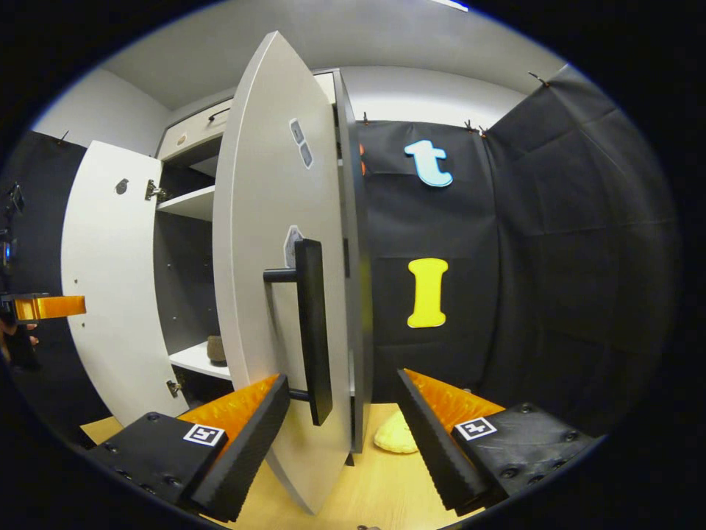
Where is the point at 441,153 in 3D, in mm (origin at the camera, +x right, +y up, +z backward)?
(434, 603, -951)

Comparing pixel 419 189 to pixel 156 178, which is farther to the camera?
pixel 419 189

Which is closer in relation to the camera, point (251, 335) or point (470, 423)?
point (470, 423)

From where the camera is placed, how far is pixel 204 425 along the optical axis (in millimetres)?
62

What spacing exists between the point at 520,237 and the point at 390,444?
97.0cm

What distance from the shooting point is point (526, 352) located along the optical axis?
712 mm

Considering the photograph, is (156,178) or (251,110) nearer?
(251,110)

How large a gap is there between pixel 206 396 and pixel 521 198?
56.76 inches

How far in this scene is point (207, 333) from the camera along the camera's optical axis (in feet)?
2.06

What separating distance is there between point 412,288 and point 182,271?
0.83m

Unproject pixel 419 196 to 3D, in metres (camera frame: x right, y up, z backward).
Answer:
(0.289, 0.330, -0.943)

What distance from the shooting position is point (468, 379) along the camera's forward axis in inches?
34.36

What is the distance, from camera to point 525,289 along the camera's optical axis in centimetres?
77.2

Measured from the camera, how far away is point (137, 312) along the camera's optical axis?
0.37 m

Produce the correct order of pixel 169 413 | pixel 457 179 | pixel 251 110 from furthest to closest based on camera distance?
pixel 457 179, pixel 169 413, pixel 251 110

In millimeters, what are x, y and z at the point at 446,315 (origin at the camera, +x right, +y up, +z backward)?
(390, -234, -904)

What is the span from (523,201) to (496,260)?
32.8 cm

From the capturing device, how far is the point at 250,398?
0.318ft

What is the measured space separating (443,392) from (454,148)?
47.55 inches

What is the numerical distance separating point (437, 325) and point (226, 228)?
37.40 inches

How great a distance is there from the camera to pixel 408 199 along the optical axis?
94.6cm

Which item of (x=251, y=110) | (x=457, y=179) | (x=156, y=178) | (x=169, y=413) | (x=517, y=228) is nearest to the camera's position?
(x=251, y=110)

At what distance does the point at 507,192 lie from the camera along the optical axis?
84.3 cm
